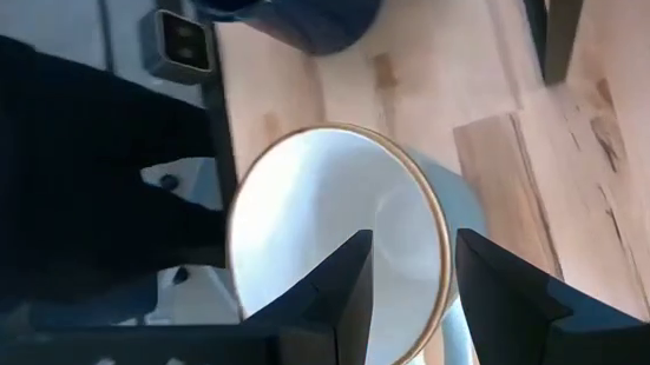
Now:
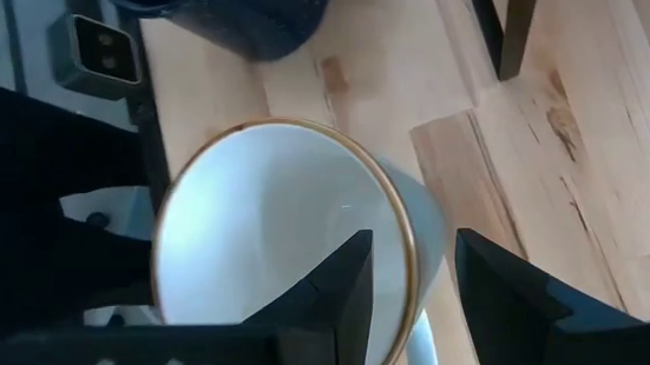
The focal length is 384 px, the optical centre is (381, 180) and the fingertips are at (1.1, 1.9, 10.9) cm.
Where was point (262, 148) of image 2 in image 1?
[318, 150]
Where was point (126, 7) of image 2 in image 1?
[205, 12]
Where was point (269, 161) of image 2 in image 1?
[324, 161]
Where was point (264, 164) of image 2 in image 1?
[320, 163]
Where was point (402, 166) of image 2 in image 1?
[444, 163]
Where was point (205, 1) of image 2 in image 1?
[273, 6]
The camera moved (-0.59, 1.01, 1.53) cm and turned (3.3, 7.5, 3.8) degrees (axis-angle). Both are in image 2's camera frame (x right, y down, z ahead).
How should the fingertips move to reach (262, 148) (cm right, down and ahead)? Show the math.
Match in image 1: (318, 150)
Lens distortion: small
With the camera's turn undone = (318, 150) rotated by (-3.3, -7.5, -3.8) degrees = (264, 178)
Disparity in y = 178 − 148 = 30 px
Pixels from centre = 178 − 180 = -2 px
Depth = (focal length × move down − pixels from centre × move ahead) / disparity = (384 × 1.01 − (-2) × 1.53) / 30 = (387.84 − (-3.06)) / 30 = 390.9 / 30 = 13.0 cm
Right of the camera = (x − centre x) × depth / focal length = (262 − 381) × 13.0 / 384 = -4.0 cm
Down from the camera = (y − centre y) × depth / focal length = (148 − 180) × 13.0 / 384 = -1.1 cm
From the fingertips = (right, down, depth) − fingertips = (-4.0, -1.1, 13.0) − (1.1, 1.9, 10.9) = (-5.1, -3.0, 2.1) cm
Between the fingers? no
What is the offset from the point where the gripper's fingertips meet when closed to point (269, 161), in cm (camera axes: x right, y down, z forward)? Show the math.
Match in image 1: (324, 161)
Lens distortion: small
With the camera's turn undone = (324, 161) rotated by (-3.3, -7.5, -3.8) degrees = (271, 189)
Disparity in y = 189 − 161 = 28 px
Pixels from centre = 189 − 180 = 9 px
Depth = (focal length × move down − pixels from centre × move ahead) / disparity = (384 × 1.01 − 9 × 1.53) / 28 = (387.84 − 13.77) / 28 = 374.07 / 28 = 13.4 cm
Right of the camera = (x − centre x) × depth / focal length = (269 − 381) × 13.4 / 384 = -3.9 cm
Down from the camera = (y − centre y) × depth / focal length = (161 − 180) × 13.4 / 384 = -0.7 cm
From the fingertips = (right, down, depth) − fingertips = (-3.9, -0.7, 13.4) − (1.1, 1.9, 10.9) = (-5.0, -2.6, 2.5) cm
Between the fingers? no
